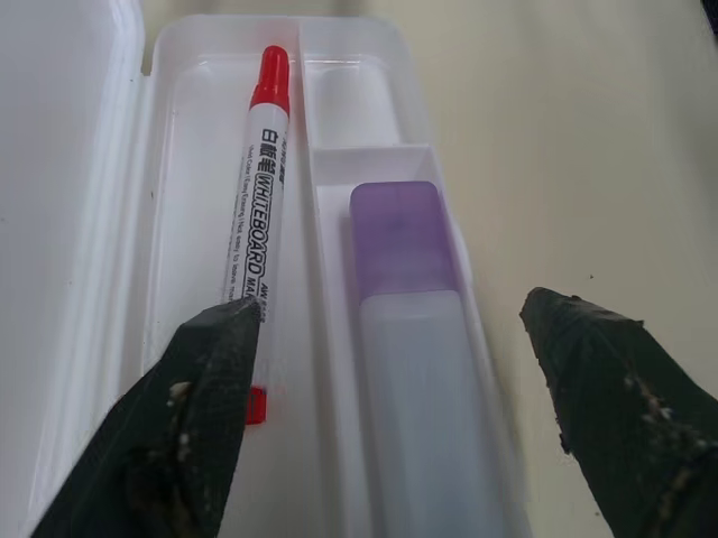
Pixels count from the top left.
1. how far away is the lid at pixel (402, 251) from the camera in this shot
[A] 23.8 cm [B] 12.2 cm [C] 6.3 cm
B
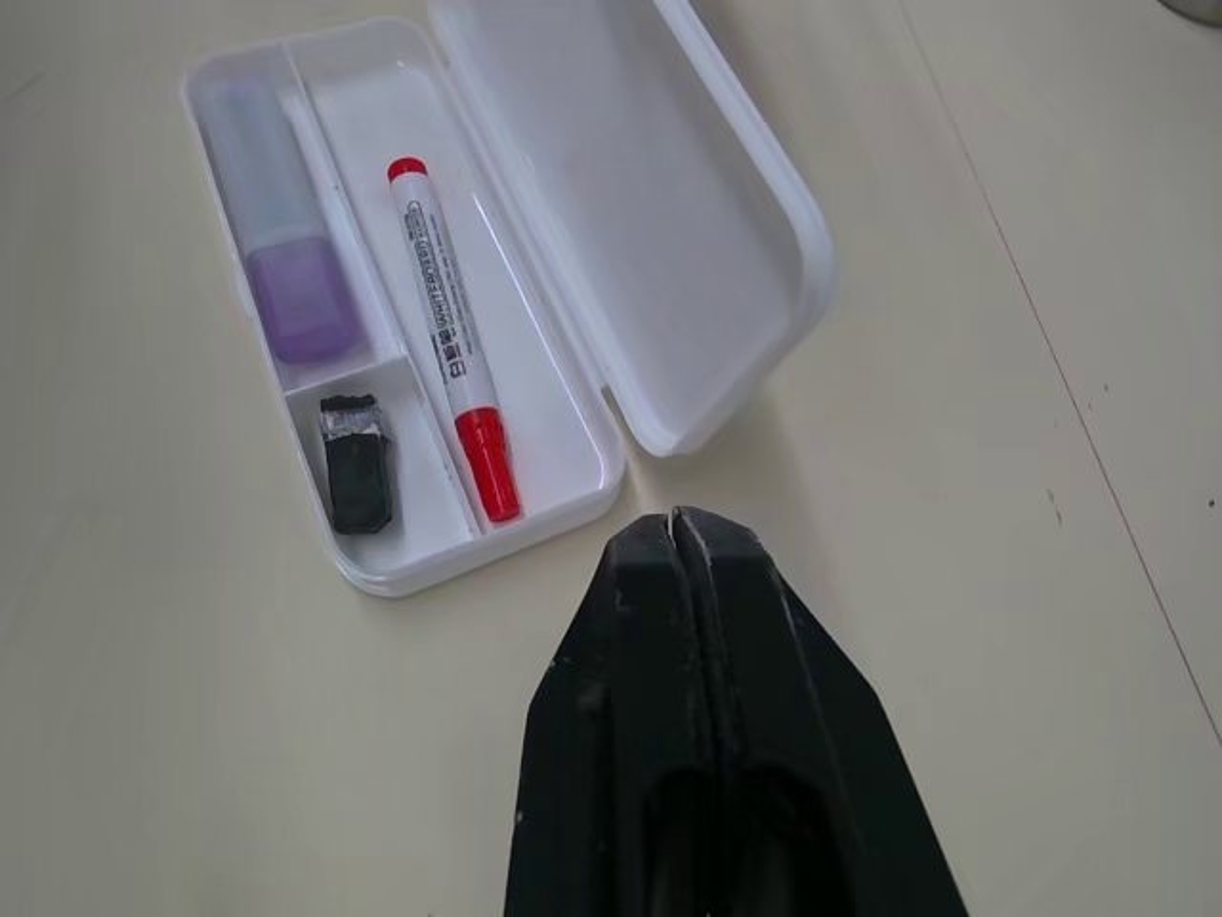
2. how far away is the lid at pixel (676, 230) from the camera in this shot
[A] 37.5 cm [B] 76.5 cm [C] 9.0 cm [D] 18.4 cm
D
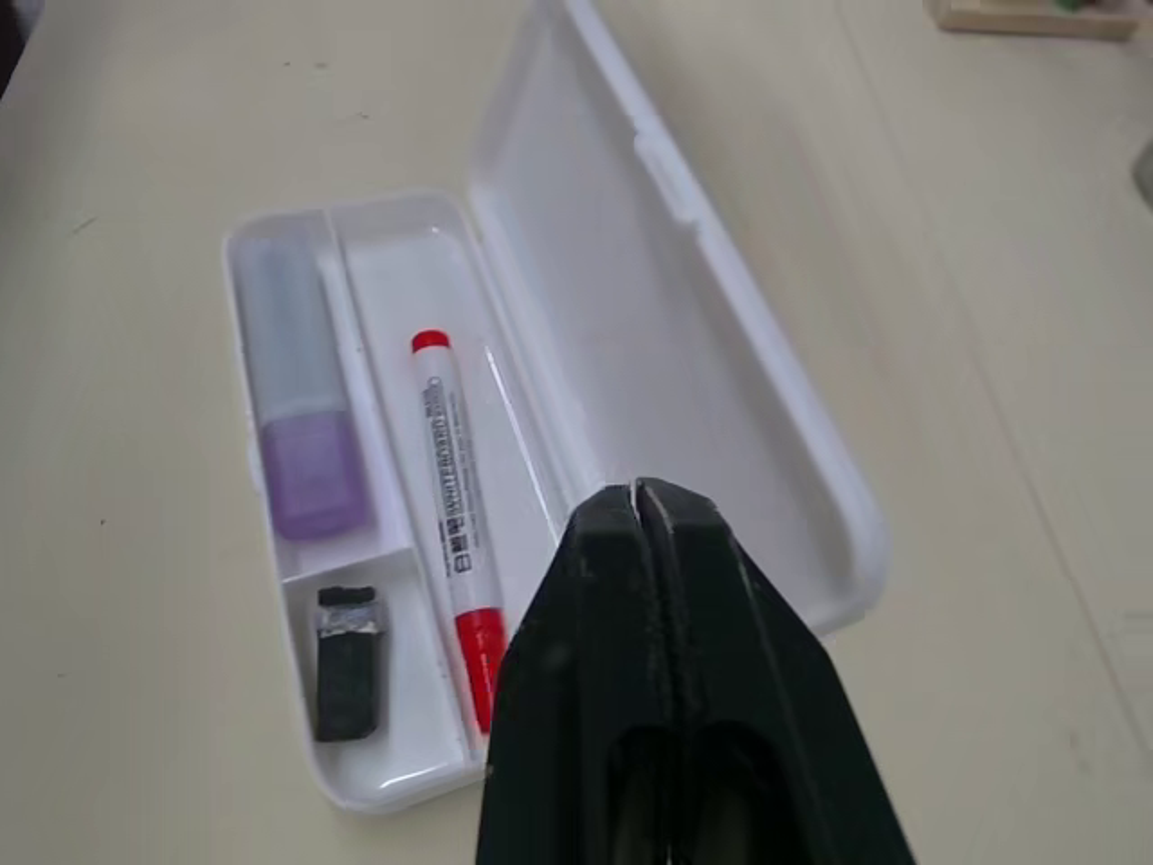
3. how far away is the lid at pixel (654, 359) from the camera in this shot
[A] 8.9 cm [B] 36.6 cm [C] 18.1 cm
C
